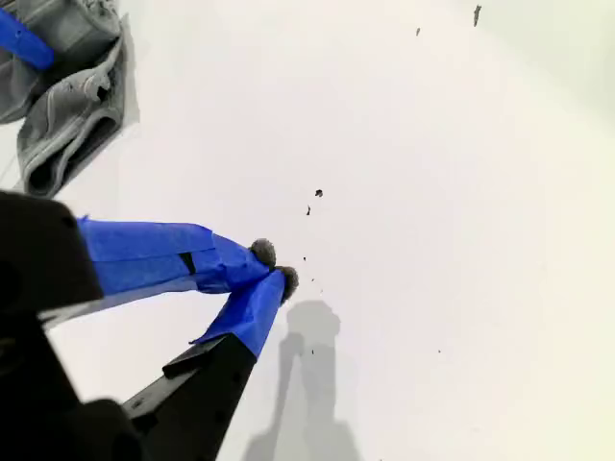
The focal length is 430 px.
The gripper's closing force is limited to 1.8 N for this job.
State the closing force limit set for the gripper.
1.8 N
From where this photo was taken, how far away is the towel at pixel (68,125) (cm)? No need to be exact.
The towel at pixel (68,125) sits about 30 cm away.
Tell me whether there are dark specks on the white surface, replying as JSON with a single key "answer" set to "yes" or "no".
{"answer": "yes"}
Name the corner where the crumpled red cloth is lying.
The crumpled cloth is grey, not red, and it lies in the upper left corner.
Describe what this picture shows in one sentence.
A gripper with blue-wrapped fingers and dark tips hovers over a white surface scattered with small dark marks, with a crumpled grey cloth in the upper left corner.
